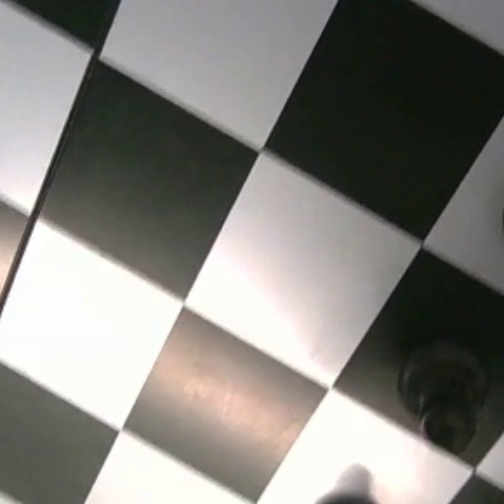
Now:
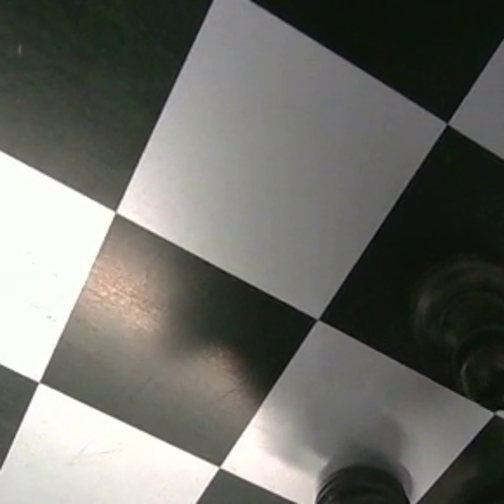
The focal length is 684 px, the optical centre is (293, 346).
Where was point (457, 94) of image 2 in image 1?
[428, 224]
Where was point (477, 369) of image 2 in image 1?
[432, 423]
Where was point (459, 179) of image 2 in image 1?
[433, 285]
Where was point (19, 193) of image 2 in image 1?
[117, 289]
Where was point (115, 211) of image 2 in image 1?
[182, 304]
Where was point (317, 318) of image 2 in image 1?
[329, 387]
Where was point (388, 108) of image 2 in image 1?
[378, 234]
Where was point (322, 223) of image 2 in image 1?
[332, 315]
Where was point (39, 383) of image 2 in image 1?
[120, 431]
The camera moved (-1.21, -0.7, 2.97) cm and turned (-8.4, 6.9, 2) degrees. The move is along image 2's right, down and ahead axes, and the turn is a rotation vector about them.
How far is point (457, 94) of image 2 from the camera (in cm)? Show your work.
Match in image 1: (428, 224)
Lens distortion: small
Corrected for the turn = (428, 224) rotated by (8.4, -6.9, -2) degrees = (341, 116)
Shift in x = 341 - 457 = -116 px
Pixels from centre = 341 - 293 = 48 px
Depth = (focal length × move right - pixels from centre × move ahead) / shift = (684 × (-1.21) - 48 × 2.97) / (-116) = (-827.64 - 142.56) / (-116) = -970.2 / (-116) = 8.4 cm
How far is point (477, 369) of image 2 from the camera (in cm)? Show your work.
Match in image 1: (432, 423)
Lens distortion: small
Corrected for the turn = (432, 423) rotated by (8.4, -6.9, -2) degrees = (348, 318)
Shift in x = 348 - 477 = -129 px
Pixels from centre = 348 - 293 = 55 px
Depth = (focal length × move right - pixels from centre × move ahead) / shift = (684 × (-1.21) - 55 × 2.97) / (-129) = (-827.64 - 163.35) / (-129) = -990.99 / (-129) = 7.7 cm
